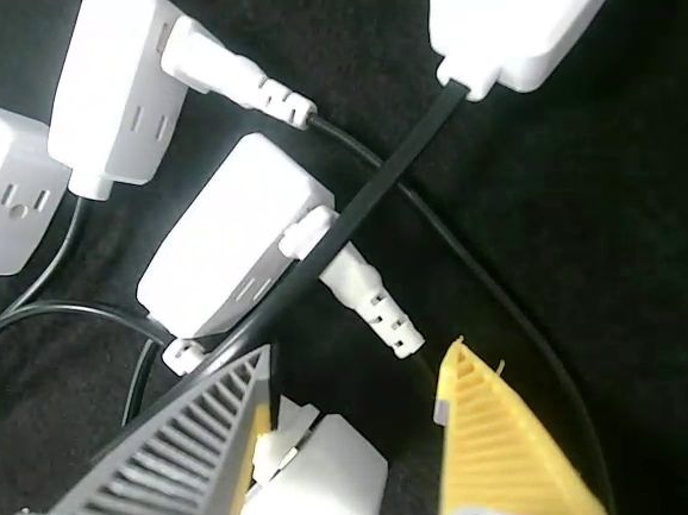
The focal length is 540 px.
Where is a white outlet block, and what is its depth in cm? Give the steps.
Position in the image: (218, 261)
Edge pixels: (168, 329), (294, 163)
Apparent size = √((294 − 168)² + (329 − 163)²) = 208 px
True size ≈ 4.8 cm
Distance from the camera = focal length × true size ÷ apparent size = 540 × 4.8 ÷ 208 = 12.5 cm
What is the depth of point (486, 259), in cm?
12.9
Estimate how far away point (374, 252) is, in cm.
13.8
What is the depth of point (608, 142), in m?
0.12
